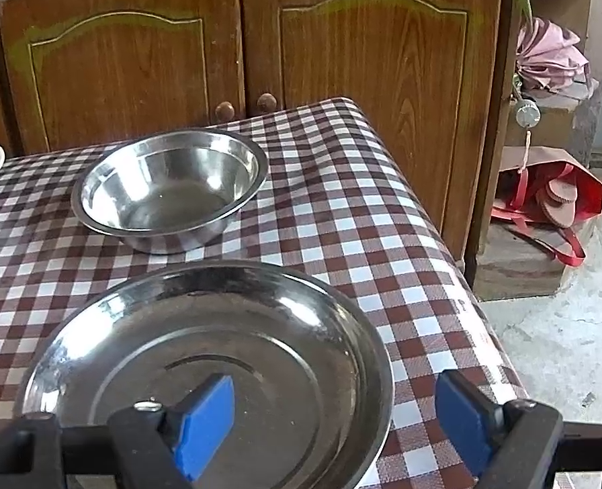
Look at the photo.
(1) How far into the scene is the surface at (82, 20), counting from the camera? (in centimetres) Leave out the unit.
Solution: 61.6
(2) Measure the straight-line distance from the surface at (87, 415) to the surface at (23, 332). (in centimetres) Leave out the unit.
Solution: 10.8
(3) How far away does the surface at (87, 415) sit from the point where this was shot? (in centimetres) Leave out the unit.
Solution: 26.5
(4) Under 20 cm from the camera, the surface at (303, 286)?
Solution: No.
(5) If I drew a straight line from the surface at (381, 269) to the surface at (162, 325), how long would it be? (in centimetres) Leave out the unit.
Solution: 15.9
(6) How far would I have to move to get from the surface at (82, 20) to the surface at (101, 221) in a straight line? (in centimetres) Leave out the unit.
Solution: 39.6
